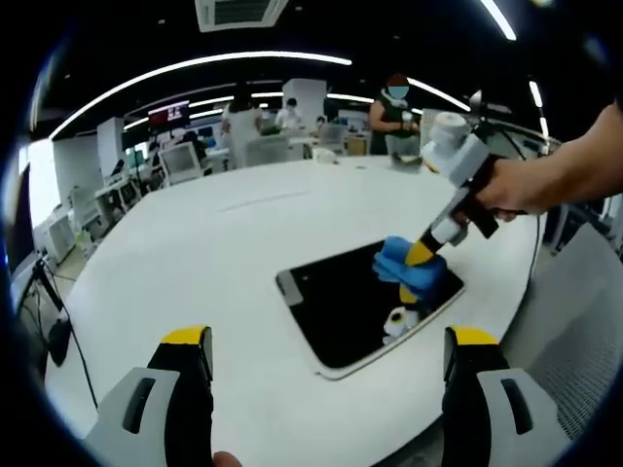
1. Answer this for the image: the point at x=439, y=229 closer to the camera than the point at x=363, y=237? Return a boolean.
True
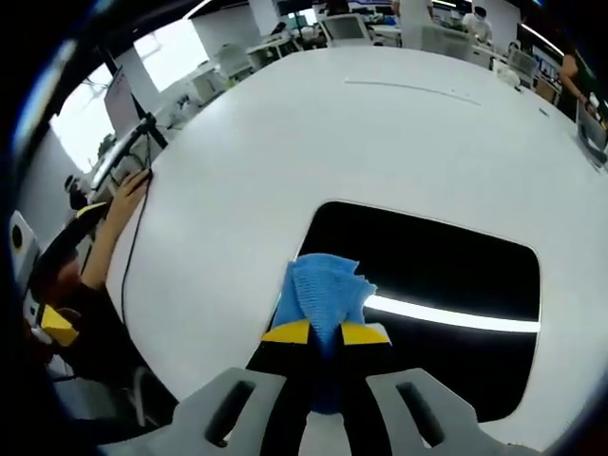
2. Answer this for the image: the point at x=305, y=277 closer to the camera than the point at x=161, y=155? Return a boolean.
True
